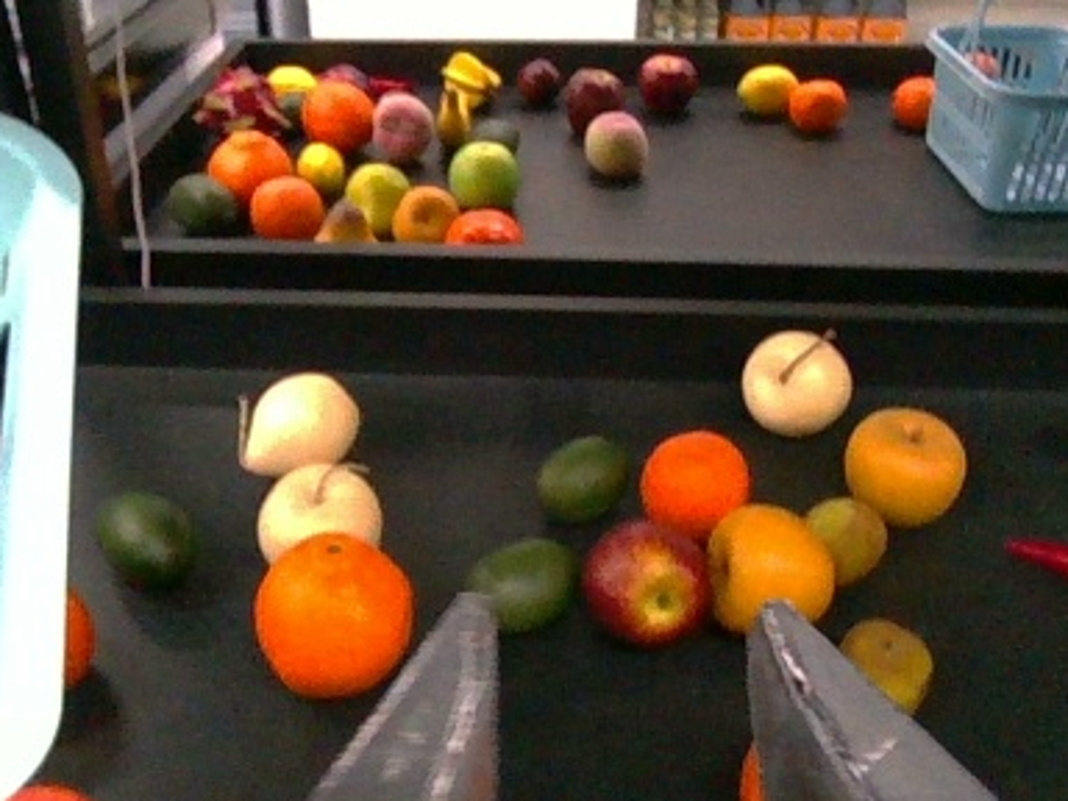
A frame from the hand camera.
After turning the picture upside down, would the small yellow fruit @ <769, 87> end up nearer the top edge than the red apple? No.
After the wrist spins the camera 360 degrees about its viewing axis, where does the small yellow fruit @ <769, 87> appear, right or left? Right.
